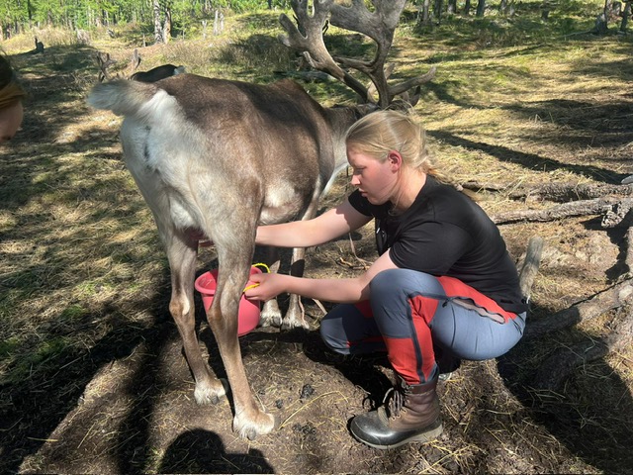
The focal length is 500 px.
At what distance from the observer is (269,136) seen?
11.5 feet

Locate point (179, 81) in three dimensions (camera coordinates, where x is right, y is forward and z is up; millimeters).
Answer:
(-880, 3242, 1001)

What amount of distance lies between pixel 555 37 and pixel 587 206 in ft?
53.7

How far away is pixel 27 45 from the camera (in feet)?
106

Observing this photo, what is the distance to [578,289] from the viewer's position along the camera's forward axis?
3984 millimetres

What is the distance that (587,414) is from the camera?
2.91 meters

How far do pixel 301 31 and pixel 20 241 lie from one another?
158 inches

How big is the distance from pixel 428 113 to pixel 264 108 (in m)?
7.08

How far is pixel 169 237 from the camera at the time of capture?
327 centimetres

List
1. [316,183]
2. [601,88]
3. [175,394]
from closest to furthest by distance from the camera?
[175,394], [316,183], [601,88]

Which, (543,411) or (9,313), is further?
(9,313)

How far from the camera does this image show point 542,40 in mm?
17625

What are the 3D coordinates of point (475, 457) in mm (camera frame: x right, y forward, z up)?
(837, 2660, -1160)

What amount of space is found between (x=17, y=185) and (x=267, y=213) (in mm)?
5256

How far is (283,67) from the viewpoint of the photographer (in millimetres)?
15531

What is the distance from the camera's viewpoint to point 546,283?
4102 millimetres

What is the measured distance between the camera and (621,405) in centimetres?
296

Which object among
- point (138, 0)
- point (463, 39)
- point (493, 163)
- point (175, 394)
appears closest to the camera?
point (175, 394)

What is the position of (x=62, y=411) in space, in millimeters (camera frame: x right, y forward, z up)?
(-1614, 3211, -1104)

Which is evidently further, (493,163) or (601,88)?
(601,88)

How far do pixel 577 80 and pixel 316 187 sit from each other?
941 cm

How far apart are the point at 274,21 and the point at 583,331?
1315 inches

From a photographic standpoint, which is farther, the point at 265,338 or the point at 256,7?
the point at 256,7
